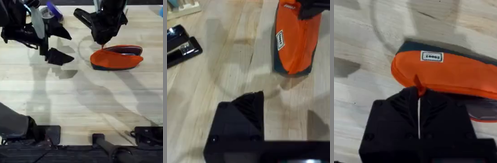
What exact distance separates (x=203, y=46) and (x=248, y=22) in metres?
0.12

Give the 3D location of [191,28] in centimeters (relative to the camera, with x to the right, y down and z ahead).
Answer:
(-12.7, -11.9, 38.9)

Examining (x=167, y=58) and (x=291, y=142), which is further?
(x=167, y=58)

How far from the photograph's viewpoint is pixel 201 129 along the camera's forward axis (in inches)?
11.53

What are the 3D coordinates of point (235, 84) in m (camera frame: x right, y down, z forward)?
(-0.026, 0.007, 0.328)

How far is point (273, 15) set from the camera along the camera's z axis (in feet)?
1.33

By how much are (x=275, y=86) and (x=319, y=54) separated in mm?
130

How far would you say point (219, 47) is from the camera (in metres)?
0.37

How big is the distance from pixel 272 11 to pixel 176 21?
229 millimetres

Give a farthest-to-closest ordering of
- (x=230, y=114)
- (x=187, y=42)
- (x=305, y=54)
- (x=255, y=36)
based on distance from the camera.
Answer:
1. (x=255, y=36)
2. (x=187, y=42)
3. (x=305, y=54)
4. (x=230, y=114)

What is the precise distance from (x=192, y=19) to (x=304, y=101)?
1.028 feet

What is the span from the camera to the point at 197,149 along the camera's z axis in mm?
280

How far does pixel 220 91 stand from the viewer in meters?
0.32

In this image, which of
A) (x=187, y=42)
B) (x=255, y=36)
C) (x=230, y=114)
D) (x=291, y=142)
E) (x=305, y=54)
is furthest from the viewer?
(x=255, y=36)

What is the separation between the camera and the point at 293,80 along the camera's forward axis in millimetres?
329

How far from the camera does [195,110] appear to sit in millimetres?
308

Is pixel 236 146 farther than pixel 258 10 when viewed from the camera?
No

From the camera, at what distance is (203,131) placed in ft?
0.96

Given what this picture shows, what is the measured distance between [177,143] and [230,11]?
0.31 metres

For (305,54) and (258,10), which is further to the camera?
(258,10)

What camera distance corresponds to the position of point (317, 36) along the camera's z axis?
32.6 centimetres

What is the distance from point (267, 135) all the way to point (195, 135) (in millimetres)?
123

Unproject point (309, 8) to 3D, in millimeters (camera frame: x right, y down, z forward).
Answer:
(66, -79, 174)
